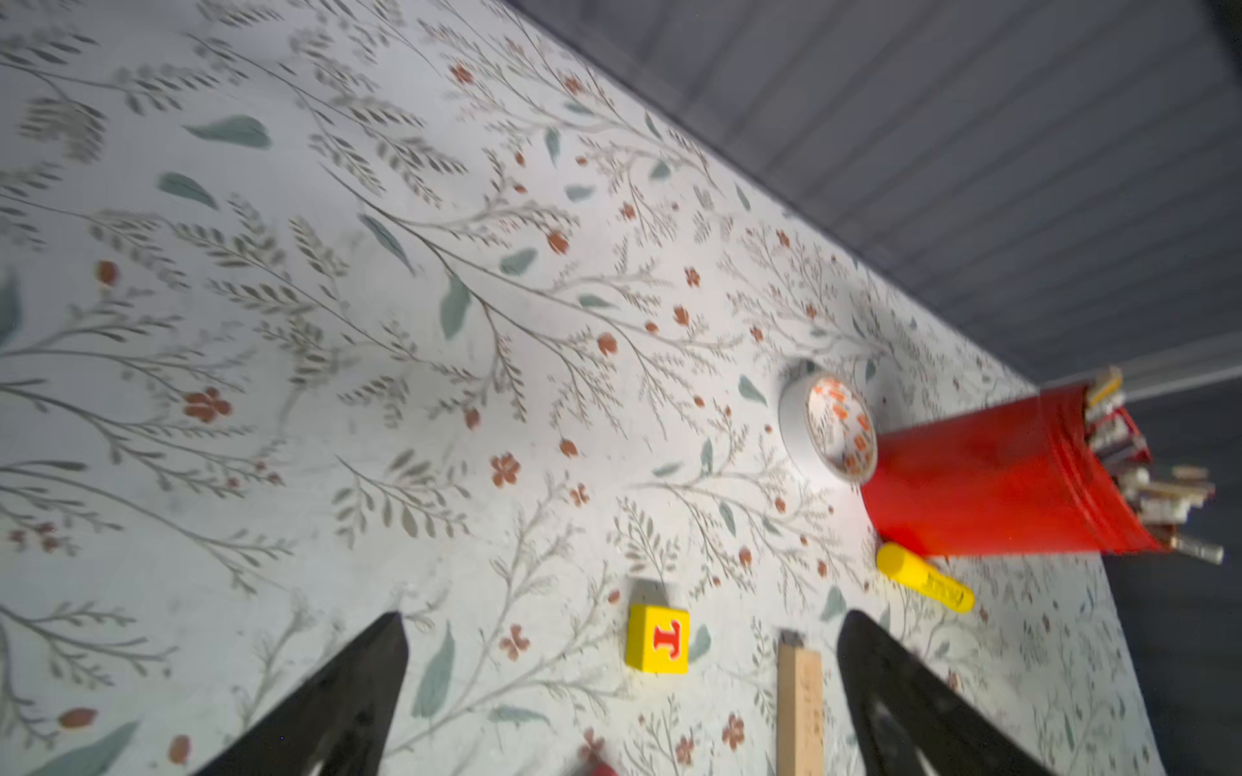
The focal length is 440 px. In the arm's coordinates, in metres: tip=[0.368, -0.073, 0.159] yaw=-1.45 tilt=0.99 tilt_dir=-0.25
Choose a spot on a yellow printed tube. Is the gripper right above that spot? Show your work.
Yellow printed tube: at (899, 564)
Where the gripper would land: (473, 620)
Error right in the image ≈ 0.323 m
Error up in the image ≈ 0.030 m
Image right, in the arm's axes = (cos(yaw), sin(yaw)) = (cos(-1.45), sin(-1.45)) = (0.121, -0.993)
Image up, in the arm's axes = (-sin(yaw), cos(yaw)) = (0.993, 0.121)
Move = error right × image right + error up × image up = 0.323 × (0.121, -0.993) + 0.030 × (0.993, 0.121) = (0.069, -0.317) m
Goal = tip + move = (0.368, -0.073) + (0.069, -0.317) = (0.437, -0.390) m
Distance to move = √(0.069² + (-0.317)²) = 0.324 m
Lined up (within 0.02 m)? 0.324 ≥ 0.02, so no
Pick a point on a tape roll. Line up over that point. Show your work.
Tape roll: at (825, 418)
Where the gripper would land: (473, 620)
Error right in the image ≈ 0.286 m
Error up in the image ≈ 0.144 m
Image right, in the arm's axes = (cos(yaw), sin(yaw)) = (cos(-1.45), sin(-1.45)) = (0.121, -0.993)
Image up, in the arm's axes = (-sin(yaw), cos(yaw)) = (0.993, 0.121)
Move = error right × image right + error up × image up = 0.286 × (0.121, -0.993) + 0.144 × (0.993, 0.121) = (0.178, -0.267) m
Goal = tip + move = (0.368, -0.073) + (0.178, -0.267) = (0.546, -0.340) m
Distance to move = √(0.178² + (-0.267)²) = 0.321 m
Already lined up (within 0.02 m)? 0.321 ≥ 0.02, so no
